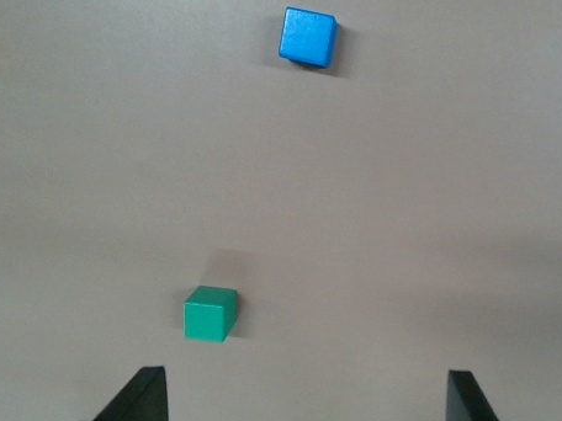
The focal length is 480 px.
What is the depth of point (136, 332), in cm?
63.3
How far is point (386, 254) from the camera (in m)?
0.583
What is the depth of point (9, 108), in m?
0.572
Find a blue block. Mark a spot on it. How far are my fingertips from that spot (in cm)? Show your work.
Where the fingertips would meet: pixel (311, 382), depth ≈ 16.4 cm
Blue block: pixel (308, 31), depth ≈ 48.2 cm
Forward = object depth − fingertip depth = 48.2 − 16.4 = 31.8 cm
Right of the fingertips ≈ -2.4 cm
Down from the fingertips ≈ -24.0 cm
Distance = √(forward² + right² + down²) = √(31.8² + (-2.4)² + (-24.0)²) = 39.9 cm
